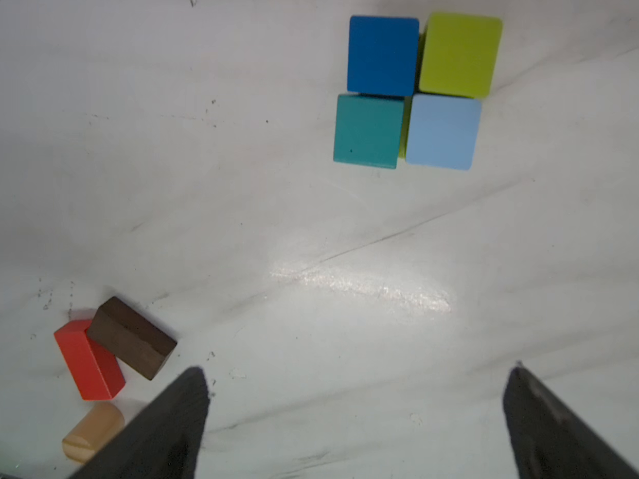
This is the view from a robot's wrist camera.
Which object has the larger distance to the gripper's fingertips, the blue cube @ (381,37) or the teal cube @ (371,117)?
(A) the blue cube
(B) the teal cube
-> A
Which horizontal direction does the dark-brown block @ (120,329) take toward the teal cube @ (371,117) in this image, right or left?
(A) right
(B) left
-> A
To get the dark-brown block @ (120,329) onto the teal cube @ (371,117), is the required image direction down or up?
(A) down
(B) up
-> B
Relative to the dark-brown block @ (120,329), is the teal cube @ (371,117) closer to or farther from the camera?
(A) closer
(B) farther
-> A
